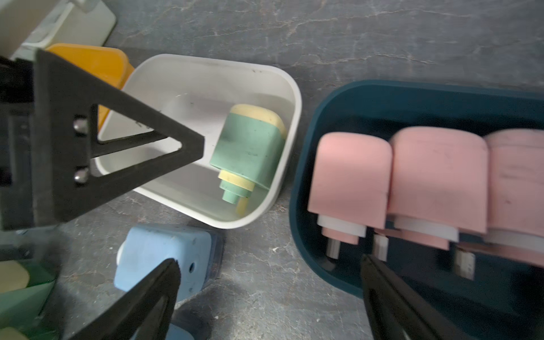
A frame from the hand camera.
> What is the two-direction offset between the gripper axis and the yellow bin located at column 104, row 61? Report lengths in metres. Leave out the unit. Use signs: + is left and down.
(+0.288, -0.090)
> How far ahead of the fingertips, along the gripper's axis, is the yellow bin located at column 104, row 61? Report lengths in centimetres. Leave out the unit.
30.6
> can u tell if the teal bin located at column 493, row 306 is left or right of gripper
right
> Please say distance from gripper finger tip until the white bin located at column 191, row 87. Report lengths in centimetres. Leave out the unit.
30.0
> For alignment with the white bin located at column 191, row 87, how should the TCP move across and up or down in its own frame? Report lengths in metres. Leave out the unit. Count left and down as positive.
(+0.127, -0.054)
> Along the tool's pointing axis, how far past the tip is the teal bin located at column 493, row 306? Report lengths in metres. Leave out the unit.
0.032
